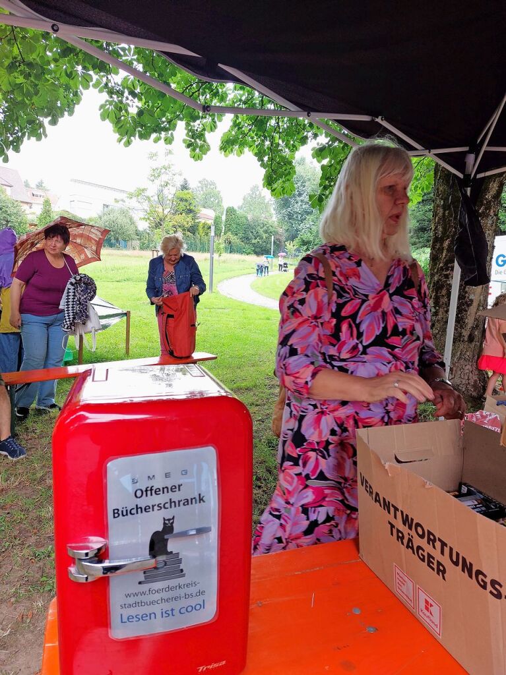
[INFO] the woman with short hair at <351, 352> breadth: 0.60 meters
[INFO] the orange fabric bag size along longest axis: 0.51 meters
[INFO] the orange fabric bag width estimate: 0.27 meters
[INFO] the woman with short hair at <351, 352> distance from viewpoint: 1.91 meters
